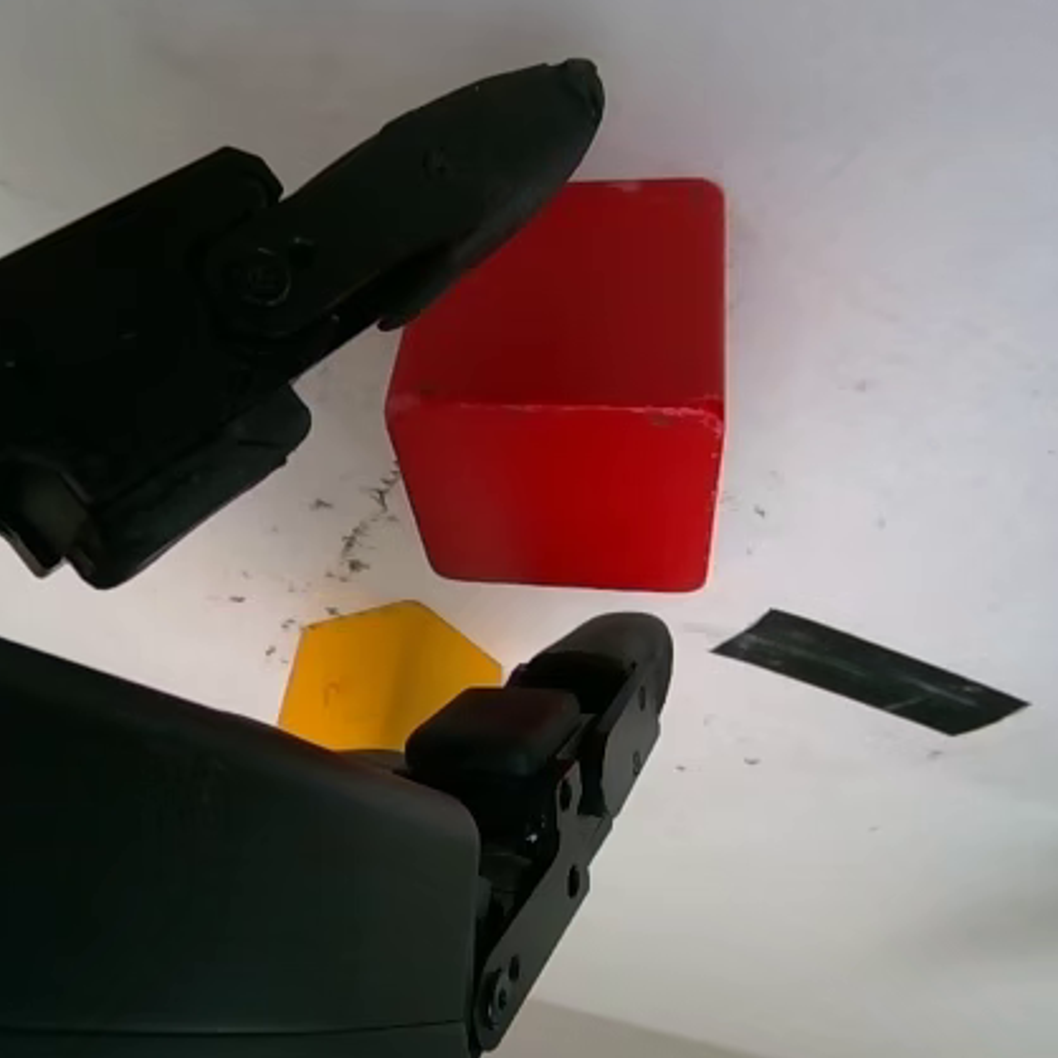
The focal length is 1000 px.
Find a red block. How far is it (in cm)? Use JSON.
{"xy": [568, 375], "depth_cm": 14.2}
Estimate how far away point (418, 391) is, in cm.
14.6
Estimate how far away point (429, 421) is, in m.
0.148
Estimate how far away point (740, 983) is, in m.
0.614
